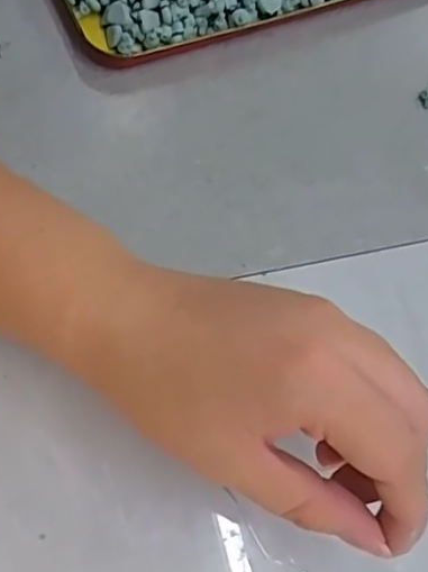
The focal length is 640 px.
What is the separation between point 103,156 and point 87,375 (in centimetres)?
12.9

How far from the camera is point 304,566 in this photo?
266 mm

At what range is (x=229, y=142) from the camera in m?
0.318

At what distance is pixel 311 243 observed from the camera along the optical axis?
30.9 cm

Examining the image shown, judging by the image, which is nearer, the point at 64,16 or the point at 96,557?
the point at 96,557

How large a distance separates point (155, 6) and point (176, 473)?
0.224 meters

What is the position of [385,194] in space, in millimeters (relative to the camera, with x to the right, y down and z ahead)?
(84, -46, 327)

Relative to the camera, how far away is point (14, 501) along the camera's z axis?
0.253 m

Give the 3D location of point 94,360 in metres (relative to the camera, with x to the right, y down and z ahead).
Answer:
(-0.039, 0.024, 0.209)

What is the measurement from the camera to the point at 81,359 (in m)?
0.210

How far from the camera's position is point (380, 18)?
0.368 metres

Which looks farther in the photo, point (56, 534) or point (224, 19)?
point (224, 19)

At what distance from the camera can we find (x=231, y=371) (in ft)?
0.636

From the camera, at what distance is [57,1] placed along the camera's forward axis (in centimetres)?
33.1

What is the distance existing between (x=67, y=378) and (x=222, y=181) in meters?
0.119

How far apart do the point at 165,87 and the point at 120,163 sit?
0.178 feet

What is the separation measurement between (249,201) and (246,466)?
14.2cm

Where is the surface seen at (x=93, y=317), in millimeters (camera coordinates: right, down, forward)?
(-39, 10, 203)

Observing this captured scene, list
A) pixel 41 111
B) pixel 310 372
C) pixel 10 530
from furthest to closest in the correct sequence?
pixel 41 111
pixel 10 530
pixel 310 372

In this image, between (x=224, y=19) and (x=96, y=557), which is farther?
(x=224, y=19)

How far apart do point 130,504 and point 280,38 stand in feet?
0.819

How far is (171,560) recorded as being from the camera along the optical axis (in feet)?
0.846

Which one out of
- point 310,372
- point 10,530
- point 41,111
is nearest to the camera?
point 310,372
